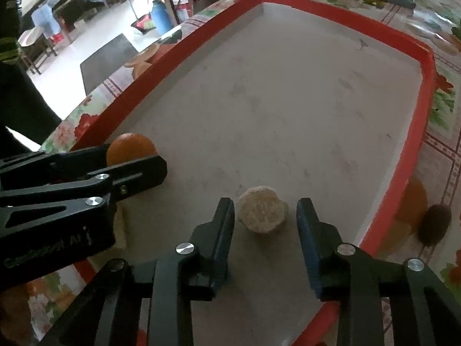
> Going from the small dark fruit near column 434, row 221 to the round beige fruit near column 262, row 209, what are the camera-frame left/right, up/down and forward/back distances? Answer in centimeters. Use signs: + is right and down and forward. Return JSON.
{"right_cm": -10.2, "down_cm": -1.5, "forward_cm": 0.2}
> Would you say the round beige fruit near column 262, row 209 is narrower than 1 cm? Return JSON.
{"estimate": false}
